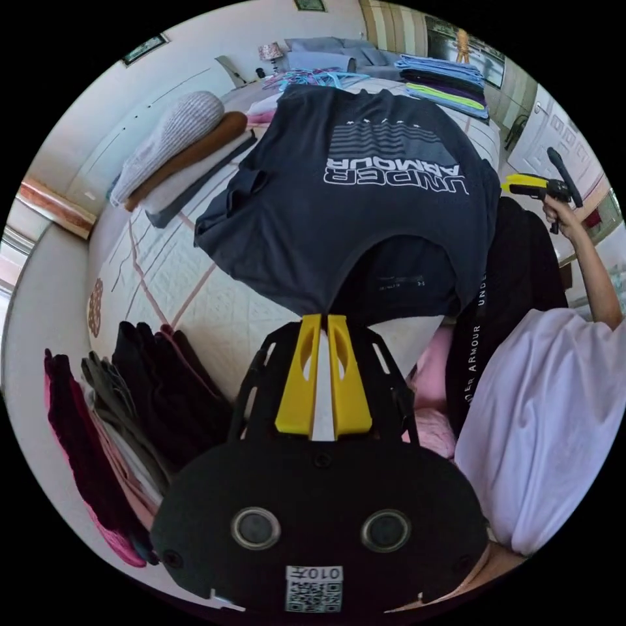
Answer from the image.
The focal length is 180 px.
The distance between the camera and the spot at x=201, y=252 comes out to 13.4 in.
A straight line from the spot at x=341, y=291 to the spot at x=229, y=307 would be 7.5 in long.
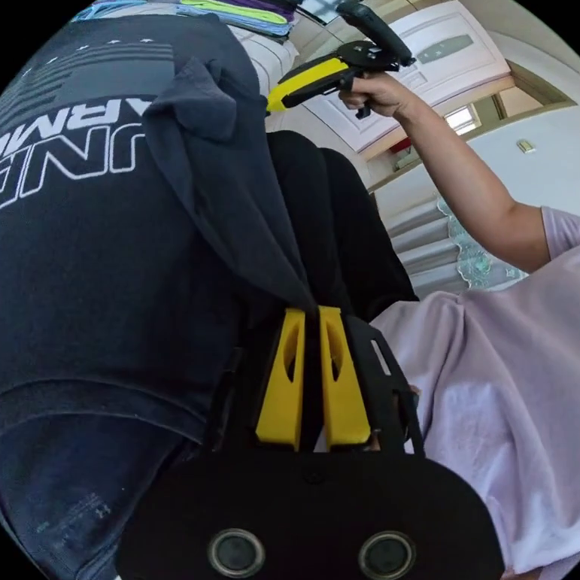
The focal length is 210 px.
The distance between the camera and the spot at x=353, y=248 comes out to 13.1 in.
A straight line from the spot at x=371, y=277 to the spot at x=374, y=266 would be 0.9 in long.
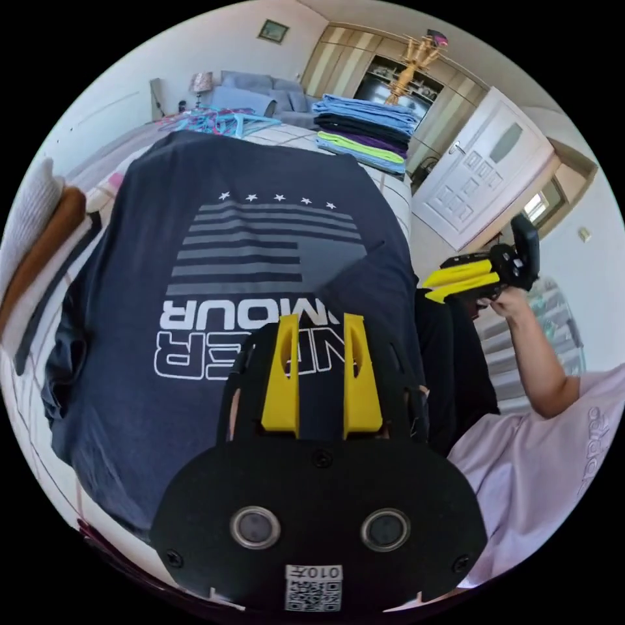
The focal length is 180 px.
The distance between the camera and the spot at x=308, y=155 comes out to 18.6 in.
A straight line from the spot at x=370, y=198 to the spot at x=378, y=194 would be 2.6 in long.
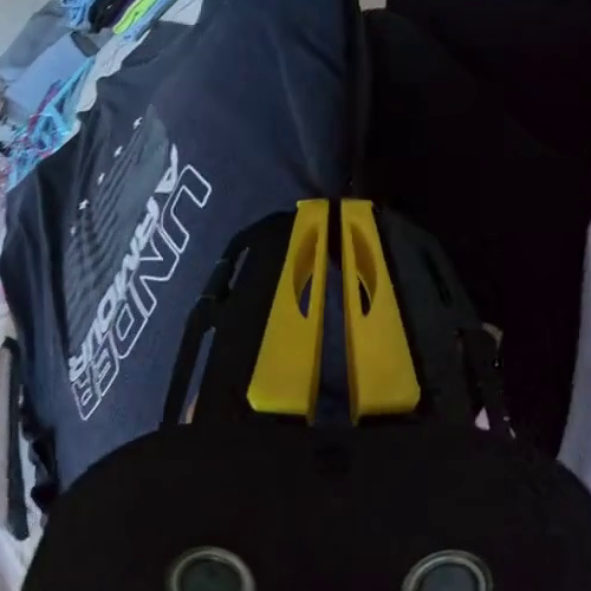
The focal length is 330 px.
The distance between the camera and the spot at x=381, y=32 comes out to 10.6 in.
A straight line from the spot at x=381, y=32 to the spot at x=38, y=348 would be 26.8 in long.
